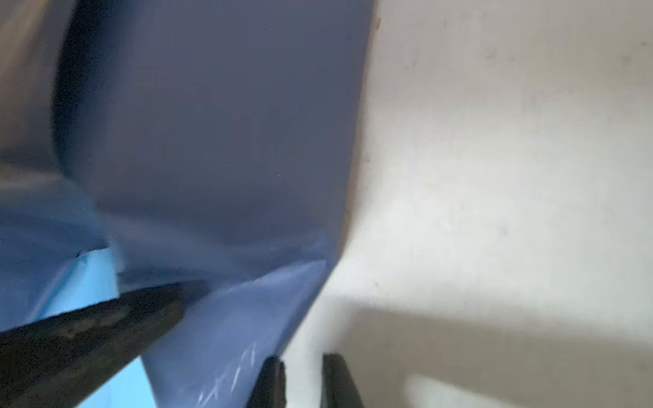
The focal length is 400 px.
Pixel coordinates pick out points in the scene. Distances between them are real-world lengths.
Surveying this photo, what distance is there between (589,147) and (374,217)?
52 mm

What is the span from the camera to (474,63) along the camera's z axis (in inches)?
4.27

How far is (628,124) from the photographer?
0.09m

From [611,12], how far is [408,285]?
0.08 metres

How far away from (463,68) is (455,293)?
0.183ft

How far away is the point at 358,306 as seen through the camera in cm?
11.3

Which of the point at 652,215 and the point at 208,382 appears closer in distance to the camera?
the point at 652,215

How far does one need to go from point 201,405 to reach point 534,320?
0.09m

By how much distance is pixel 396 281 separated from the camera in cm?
10.9

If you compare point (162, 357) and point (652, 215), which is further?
point (162, 357)

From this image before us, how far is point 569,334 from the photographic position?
88mm

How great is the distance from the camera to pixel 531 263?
93 mm

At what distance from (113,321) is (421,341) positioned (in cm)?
7.6

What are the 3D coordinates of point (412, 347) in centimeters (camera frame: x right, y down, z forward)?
(2.0, 3.1, 10.4)

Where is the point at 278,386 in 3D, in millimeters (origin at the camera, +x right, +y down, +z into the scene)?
(-10, 34, 87)

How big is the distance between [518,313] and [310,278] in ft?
0.17

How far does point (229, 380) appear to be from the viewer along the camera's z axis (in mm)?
121

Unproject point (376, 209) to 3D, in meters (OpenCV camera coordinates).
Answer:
(0.014, 0.001, 0.115)

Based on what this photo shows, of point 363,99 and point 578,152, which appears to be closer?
point 578,152

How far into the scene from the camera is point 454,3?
0.377 feet

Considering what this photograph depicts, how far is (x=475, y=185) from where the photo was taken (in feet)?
0.34
